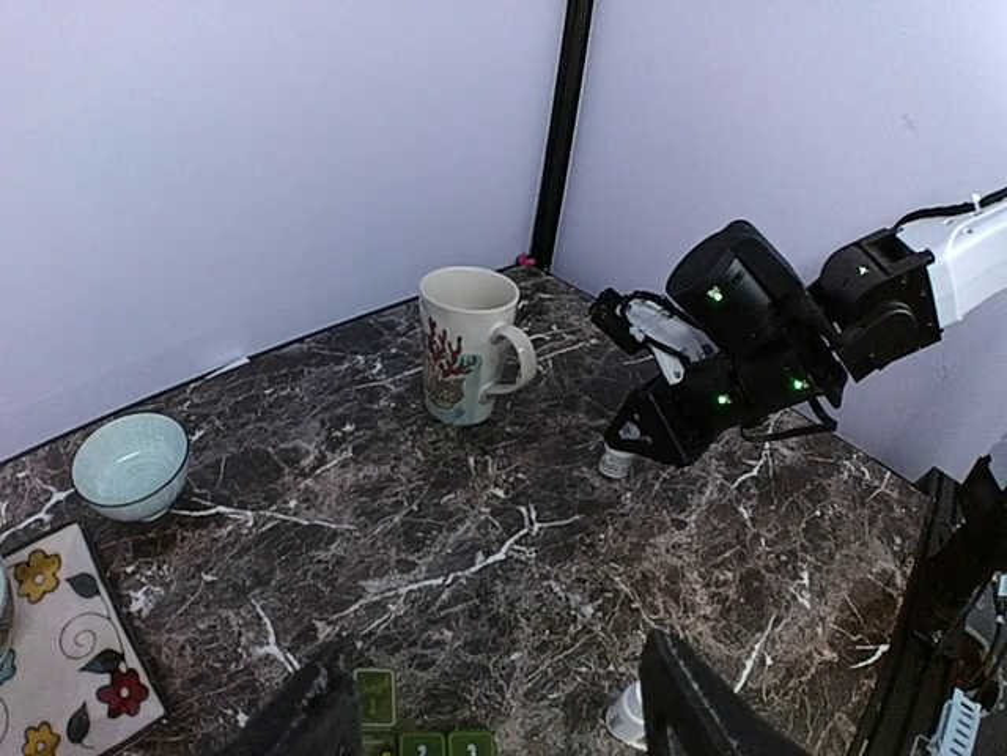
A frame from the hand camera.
<question>What is the longest measurement of the cream mug?
a. 15.3 cm
b. 8.6 cm
c. 27.2 cm</question>
<answer>a. 15.3 cm</answer>
<question>From the camera's point of view, is the cream mug or the teal bowl farther away?
a. the cream mug
b. the teal bowl</question>
<answer>a. the cream mug</answer>
<question>Please tell me the depth of the flowered square plate as seen from the camera.
a. 12.6 cm
b. 25.4 cm</question>
<answer>b. 25.4 cm</answer>
